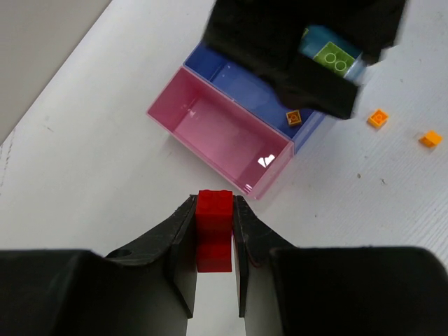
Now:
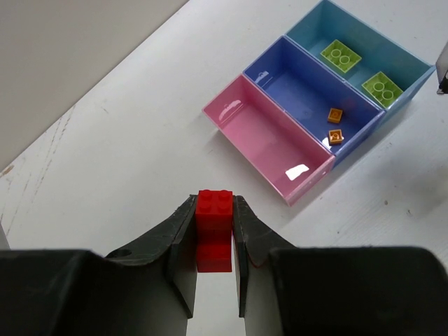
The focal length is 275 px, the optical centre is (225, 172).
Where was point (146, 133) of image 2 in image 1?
[97, 148]
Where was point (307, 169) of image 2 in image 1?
[271, 157]
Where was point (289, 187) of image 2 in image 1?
[255, 180]
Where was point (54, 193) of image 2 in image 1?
[10, 231]
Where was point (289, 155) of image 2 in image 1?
[250, 145]
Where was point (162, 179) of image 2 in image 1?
[122, 195]
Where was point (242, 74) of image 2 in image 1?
[183, 66]
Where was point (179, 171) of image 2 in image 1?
[139, 182]
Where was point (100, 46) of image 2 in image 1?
[26, 61]
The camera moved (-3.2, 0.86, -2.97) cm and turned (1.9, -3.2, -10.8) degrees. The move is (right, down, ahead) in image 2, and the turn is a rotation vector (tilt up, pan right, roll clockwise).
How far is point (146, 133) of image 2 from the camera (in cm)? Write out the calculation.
Same point in image 1: (97, 148)
Lens distortion: small
With the camera's turn undone = (97, 148) rotated by (-1.9, 3.2, 10.8) degrees = (121, 136)
Parallax in x = 121 - 146 = -25 px
Pixels from centre = 121 - 225 = -104 px
Depth = (focal length * move right - pixels from centre * move ahead) / parallax = (275 * (-3.2) - (-104) * (-2.97)) / (-25) = (-880 - 308.88) / (-25) = -1188.88 / (-25) = 47.6 cm
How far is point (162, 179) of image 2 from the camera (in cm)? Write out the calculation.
Same point in image 1: (122, 195)
Lens distortion: small
With the camera's turn undone = (122, 195) rotated by (-1.9, 3.2, 10.8) degrees = (136, 186)
Parallax in x = 136 - 162 = -26 px
Pixels from centre = 136 - 225 = -89 px
Depth = (focal length * move right - pixels from centre * move ahead) / parallax = (275 * (-3.2) - (-89) * (-2.97)) / (-26) = (-880 - 264.33) / (-26) = -1144.33 / (-26) = 44.0 cm
